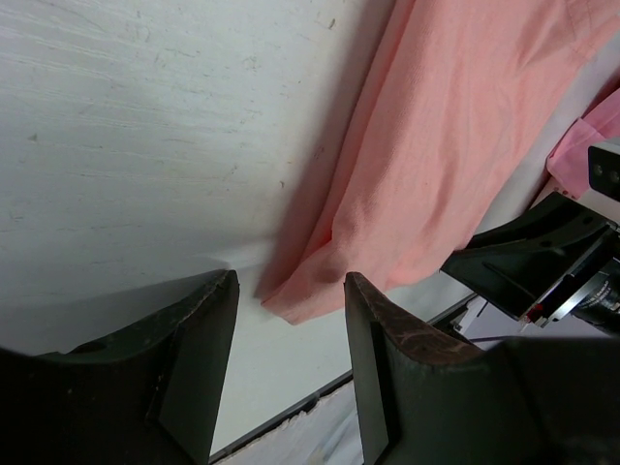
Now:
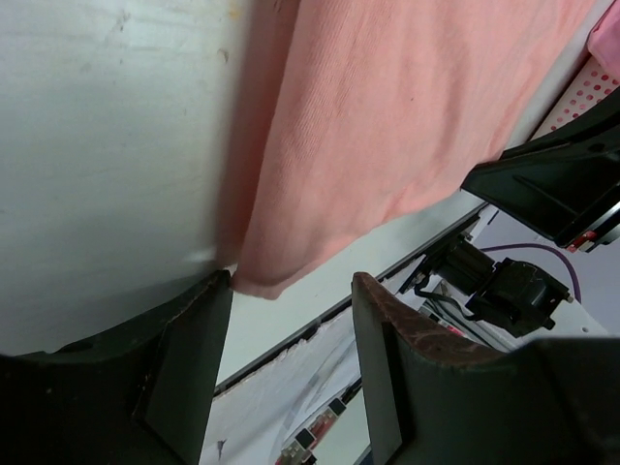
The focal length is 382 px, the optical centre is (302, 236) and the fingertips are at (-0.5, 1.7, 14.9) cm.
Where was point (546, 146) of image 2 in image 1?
[507, 239]
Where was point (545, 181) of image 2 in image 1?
[509, 269]
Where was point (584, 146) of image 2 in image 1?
[536, 242]
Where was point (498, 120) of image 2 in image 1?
[473, 215]
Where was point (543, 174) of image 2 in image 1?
[507, 263]
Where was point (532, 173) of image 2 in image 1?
[498, 262]
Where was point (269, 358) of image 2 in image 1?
[273, 426]
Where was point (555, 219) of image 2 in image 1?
[518, 302]
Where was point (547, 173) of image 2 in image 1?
[510, 263]
